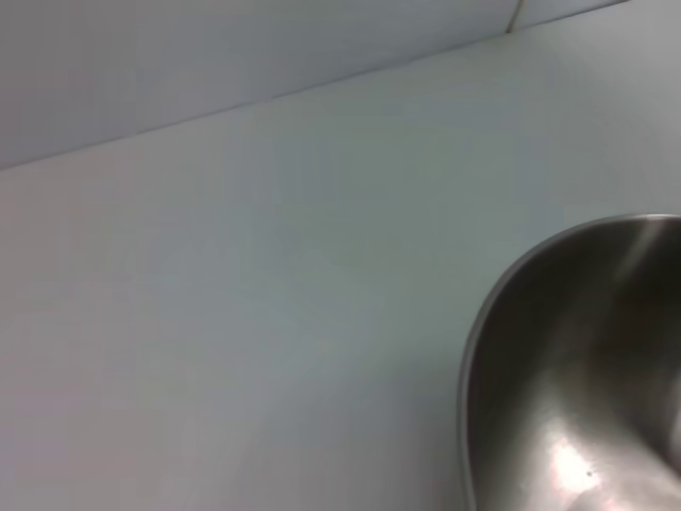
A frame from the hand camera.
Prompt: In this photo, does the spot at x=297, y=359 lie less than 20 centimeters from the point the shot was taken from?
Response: No

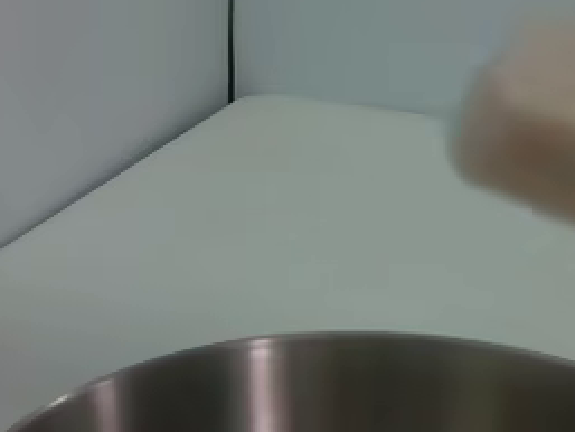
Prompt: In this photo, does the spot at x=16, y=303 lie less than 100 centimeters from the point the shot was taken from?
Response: Yes

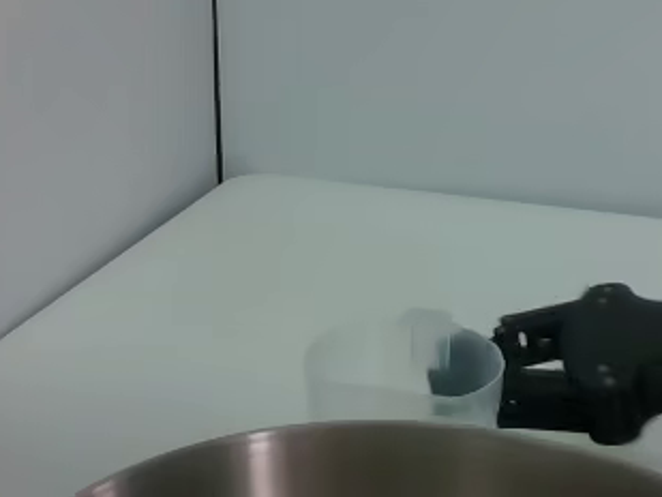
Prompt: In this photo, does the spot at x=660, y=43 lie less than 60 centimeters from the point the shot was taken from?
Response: No

